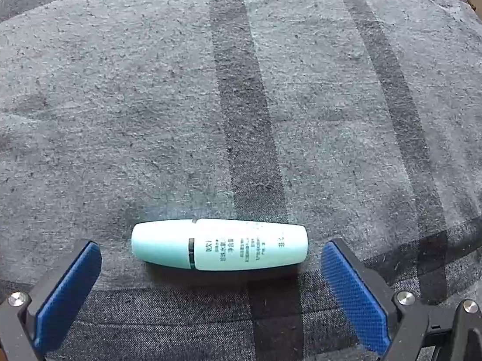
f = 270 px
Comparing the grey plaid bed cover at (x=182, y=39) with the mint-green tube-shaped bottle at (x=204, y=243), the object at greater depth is the grey plaid bed cover.
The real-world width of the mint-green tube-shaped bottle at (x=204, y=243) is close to 2.5 centimeters.
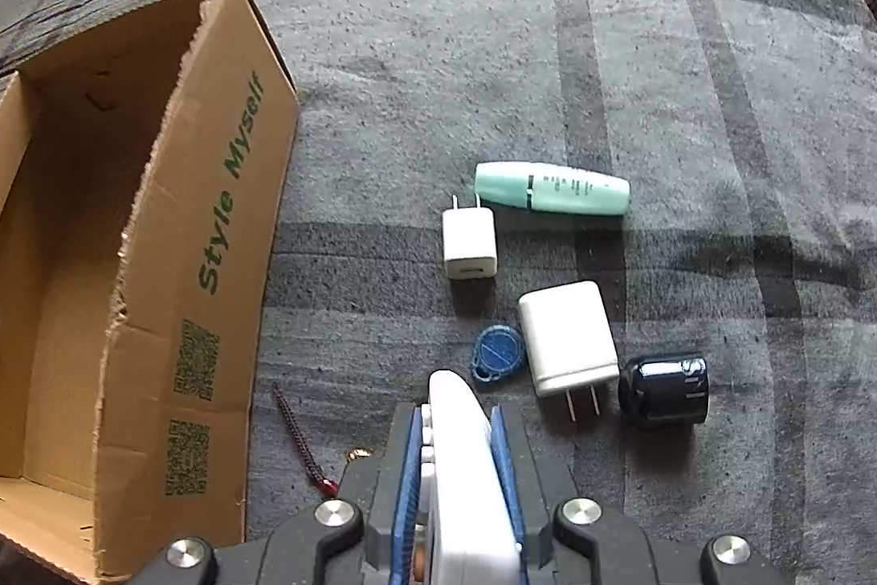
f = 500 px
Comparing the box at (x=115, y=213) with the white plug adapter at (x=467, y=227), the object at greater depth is the box.
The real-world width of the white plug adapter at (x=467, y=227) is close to 2.7 centimeters.
